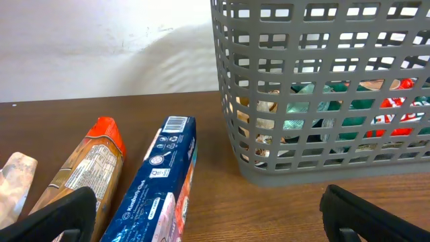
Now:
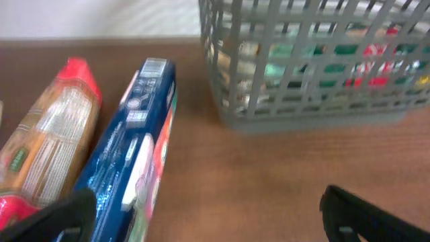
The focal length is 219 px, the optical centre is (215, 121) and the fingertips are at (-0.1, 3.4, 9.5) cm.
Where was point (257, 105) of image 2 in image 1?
[278, 159]
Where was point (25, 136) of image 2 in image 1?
[56, 193]
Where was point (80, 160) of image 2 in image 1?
[103, 220]
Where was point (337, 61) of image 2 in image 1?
[355, 114]
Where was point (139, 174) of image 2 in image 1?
[160, 236]
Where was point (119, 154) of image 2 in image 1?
[141, 214]
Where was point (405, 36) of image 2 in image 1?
[421, 89]
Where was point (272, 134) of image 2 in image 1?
[295, 188]
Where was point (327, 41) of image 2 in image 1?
[342, 97]
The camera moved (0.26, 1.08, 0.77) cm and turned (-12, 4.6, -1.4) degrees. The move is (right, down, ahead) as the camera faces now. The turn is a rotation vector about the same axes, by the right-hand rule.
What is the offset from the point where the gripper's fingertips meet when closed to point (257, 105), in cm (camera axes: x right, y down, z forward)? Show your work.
Match in image 1: (278, 159)
Lens distortion: small
With the camera's turn undone = (278, 159) rotated by (12, -4.6, 1.4) degrees = (258, 114)
Shift in y = 114 - 105 = 9 px, too small to triangulate
Depth by eye: about 28.4 cm
Right of the camera = (x - centre x) * depth / focal length = (257 - 215) * 28.4 / 219 = 5.4 cm
Down from the camera = (y - centre y) * depth / focal length = (105 - 121) * 28.4 / 219 = -2.1 cm
Offset = (right, down, depth) - fingertips = (5.4, -2.1, 28.4) - (-0.1, 3.4, 9.5) = (5.5, -5.5, 18.9) cm
Would closing now pinch that exact spot? no
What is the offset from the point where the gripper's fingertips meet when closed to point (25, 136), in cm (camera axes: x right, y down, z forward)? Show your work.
Match in image 1: (56, 193)
Lens distortion: small
With the camera's turn undone = (56, 193) rotated by (12, -4.6, 1.4) degrees = (34, 144)
Shift in x = 34 - 25 = 9 px, too small to triangulate
Depth by eye: about 23.0 cm
Right of the camera: about -20.2 cm
Down from the camera: about 1.6 cm
Offset = (right, down, depth) - fingertips = (-20.2, 1.6, 23.0) - (-0.1, 3.4, 9.5) = (-20.1, -1.8, 13.5) cm
Would closing now pinch that exact spot? no
